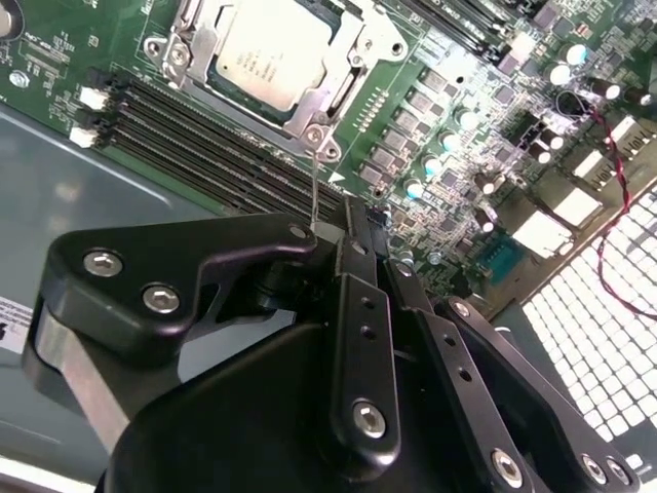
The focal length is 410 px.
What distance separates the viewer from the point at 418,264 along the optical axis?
235 mm

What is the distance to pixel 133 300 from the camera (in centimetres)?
6.8

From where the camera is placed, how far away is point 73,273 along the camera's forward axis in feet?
0.220

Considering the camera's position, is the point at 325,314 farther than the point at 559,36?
No

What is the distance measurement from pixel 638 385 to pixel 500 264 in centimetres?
9.3

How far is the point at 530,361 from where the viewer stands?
18.2 centimetres

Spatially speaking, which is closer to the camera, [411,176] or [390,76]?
[390,76]

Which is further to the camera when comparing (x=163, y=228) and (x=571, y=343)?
(x=571, y=343)

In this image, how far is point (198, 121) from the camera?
0.198 metres

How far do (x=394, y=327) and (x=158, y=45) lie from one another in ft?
0.543

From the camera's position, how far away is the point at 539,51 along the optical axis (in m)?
0.177

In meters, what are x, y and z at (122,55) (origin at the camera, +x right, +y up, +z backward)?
(-0.094, 0.087, -0.186)

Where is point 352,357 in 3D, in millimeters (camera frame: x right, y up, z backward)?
(5, -21, -74)

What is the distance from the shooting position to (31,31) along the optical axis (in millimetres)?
182

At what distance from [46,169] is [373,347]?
20.5 centimetres

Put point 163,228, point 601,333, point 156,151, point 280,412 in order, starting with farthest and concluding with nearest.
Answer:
point 156,151
point 601,333
point 163,228
point 280,412

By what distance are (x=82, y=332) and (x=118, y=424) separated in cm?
1.7

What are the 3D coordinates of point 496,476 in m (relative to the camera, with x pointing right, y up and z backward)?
(0.026, -0.036, -0.062)

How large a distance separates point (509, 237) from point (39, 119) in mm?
252

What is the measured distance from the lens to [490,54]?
0.546ft

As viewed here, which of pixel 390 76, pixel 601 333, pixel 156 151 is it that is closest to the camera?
pixel 601 333

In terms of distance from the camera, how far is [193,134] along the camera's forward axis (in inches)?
7.89

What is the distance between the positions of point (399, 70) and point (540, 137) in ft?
0.239
